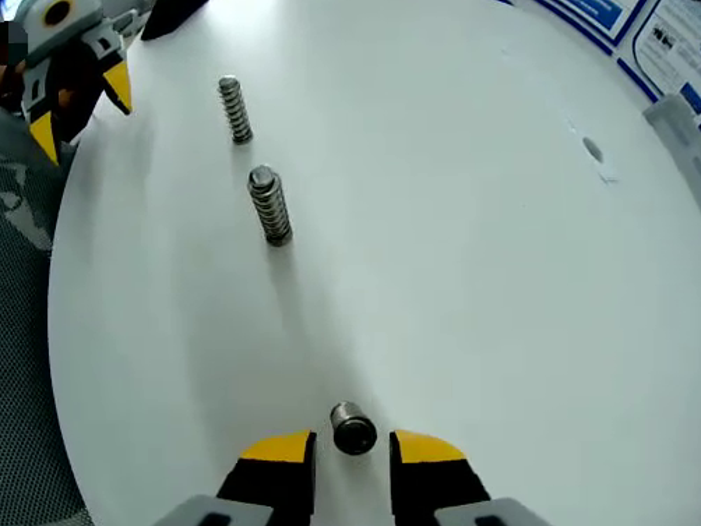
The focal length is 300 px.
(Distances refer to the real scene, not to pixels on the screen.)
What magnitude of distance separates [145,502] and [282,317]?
157mm

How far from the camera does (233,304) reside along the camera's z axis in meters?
0.16

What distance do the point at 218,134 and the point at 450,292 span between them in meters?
0.21

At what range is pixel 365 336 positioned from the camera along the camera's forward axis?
15.6 cm

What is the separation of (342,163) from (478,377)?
0.544ft

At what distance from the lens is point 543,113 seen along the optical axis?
0.27 meters

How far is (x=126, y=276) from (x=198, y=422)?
0.358 ft

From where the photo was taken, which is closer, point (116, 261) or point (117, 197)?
point (116, 261)

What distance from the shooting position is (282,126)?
0.21m

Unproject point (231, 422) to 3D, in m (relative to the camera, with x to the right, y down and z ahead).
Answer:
(-0.065, 0.084, 0.132)

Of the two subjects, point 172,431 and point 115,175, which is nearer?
point 172,431

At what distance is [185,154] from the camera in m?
0.20

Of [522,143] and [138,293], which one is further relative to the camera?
[522,143]

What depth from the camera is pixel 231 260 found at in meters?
0.17

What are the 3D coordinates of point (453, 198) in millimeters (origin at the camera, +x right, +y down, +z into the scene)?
(72, -47, 198)

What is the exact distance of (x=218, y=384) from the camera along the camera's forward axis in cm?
14.0

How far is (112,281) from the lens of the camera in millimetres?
157

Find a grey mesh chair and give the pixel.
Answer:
(0, 412)
